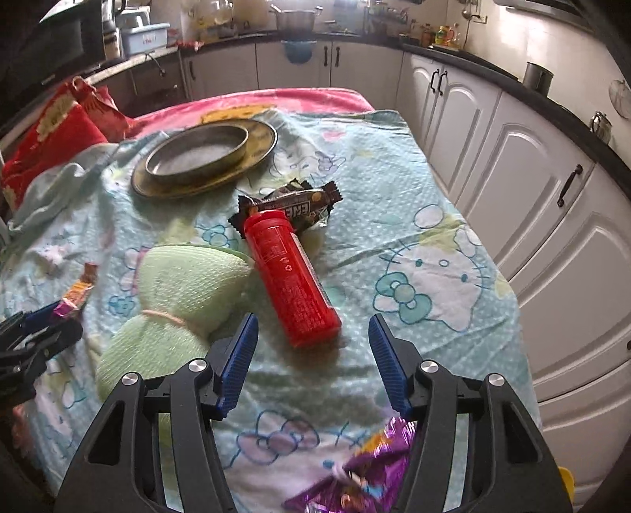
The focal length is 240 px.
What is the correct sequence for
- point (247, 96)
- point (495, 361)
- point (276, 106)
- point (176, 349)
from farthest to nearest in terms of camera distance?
point (247, 96)
point (276, 106)
point (495, 361)
point (176, 349)

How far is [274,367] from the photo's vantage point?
5.22 inches

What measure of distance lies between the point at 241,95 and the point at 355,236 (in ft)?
1.735

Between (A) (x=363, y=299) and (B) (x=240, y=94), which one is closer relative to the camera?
(A) (x=363, y=299)

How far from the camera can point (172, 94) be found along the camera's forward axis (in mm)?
888

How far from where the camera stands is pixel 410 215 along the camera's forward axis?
0.214 metres

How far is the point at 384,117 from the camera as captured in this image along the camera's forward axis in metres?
0.357

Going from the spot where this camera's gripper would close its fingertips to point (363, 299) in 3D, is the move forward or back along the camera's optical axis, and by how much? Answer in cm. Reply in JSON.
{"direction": "forward", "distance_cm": 3.6}

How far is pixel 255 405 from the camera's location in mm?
120

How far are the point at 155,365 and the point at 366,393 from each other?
0.398 ft

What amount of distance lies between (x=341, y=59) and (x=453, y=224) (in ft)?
4.414

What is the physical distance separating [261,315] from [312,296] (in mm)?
39

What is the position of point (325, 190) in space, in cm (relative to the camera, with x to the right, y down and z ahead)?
(1.0, -5.6, 19.0)

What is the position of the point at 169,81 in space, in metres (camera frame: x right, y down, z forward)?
(-0.840, -1.033, 0.930)

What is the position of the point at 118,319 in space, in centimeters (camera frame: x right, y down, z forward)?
(-15.7, 4.9, 14.3)

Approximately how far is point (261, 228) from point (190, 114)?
1.492 feet

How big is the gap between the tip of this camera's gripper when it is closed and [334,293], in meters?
0.043

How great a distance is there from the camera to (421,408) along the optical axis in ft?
0.198

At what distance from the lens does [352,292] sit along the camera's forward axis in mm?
169

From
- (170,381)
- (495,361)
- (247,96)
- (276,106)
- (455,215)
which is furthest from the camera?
(247,96)

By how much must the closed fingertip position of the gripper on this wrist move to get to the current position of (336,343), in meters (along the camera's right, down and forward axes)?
(0.013, 0.016, 0.016)

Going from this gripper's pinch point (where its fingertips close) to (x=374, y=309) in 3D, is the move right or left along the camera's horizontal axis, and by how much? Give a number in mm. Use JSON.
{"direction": "right", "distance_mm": 41}

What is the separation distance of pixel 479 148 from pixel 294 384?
0.911 m

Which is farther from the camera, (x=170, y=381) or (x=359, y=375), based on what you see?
(x=359, y=375)

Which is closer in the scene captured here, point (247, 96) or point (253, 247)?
point (253, 247)

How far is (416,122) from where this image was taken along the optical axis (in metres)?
1.060

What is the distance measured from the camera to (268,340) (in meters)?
0.143
